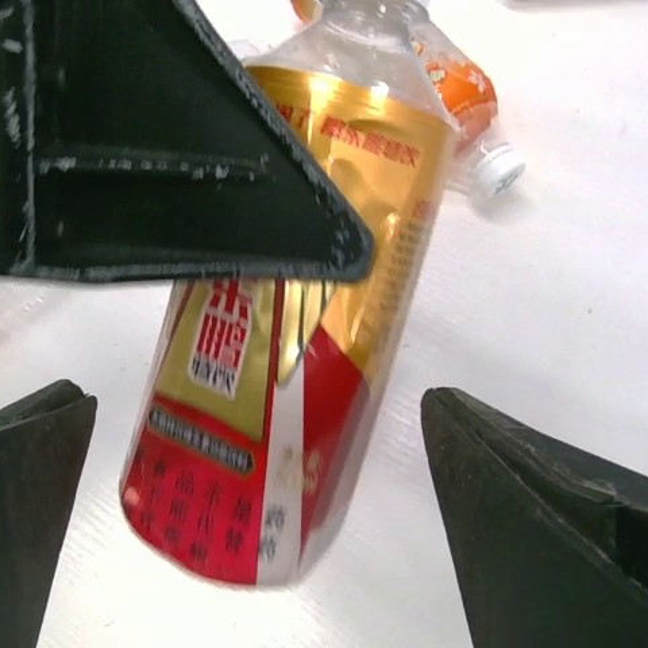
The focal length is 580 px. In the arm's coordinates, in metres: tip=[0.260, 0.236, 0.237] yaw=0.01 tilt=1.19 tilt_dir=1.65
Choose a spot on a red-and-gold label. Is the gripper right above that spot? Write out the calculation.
Red-and-gold label: at (277, 392)
Where the gripper would land: (254, 393)
Offset right in the image ≈ 0.007 m
Offset up in the image ≈ 0.000 m
Image right, in the arm's axes = (cos(yaw), sin(yaw)) = (cos(0.01), sin(0.01)) = (1.000, 0.010)
Image up, in the arm's axes = (-sin(yaw), cos(yaw)) = (-0.010, 1.000)
Move = offset right × image right + offset up × image up = 0.007 × (1.000, 0.010) + 0.000 × (-0.010, 1.000) = (0.007, 0.000) m
New position = tip + move = (0.260, 0.236) + (0.007, 0.000) = (0.267, 0.236) m
Length of the move = √(0.007² + 0.000²) = 0.007 m
Lined up (within 0.02 m)? 0.007 < 0.02, so yes
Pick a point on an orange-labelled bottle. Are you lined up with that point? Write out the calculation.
Orange-labelled bottle: at (459, 81)
Where the gripper would land: (254, 393)
Offset right in the image ≈ 0.094 m
Offset up in the image ≈ 0.220 m
Image right, in the arm's axes = (cos(yaw), sin(yaw)) = (cos(0.01), sin(0.01)) = (1.000, 0.010)
Image up, in the arm's axes = (-sin(yaw), cos(yaw)) = (-0.010, 1.000)
Move = offset right × image right + offset up × image up = 0.094 × (1.000, 0.010) + 0.220 × (-0.010, 1.000) = (0.092, 0.221) m
New position = tip + move = (0.260, 0.236) + (0.092, 0.221) = (0.352, 0.457) m
Length of the move = √(0.092² + 0.221²) = 0.239 m
Lined up (within 0.02 m)? 0.239 ≥ 0.02, so no
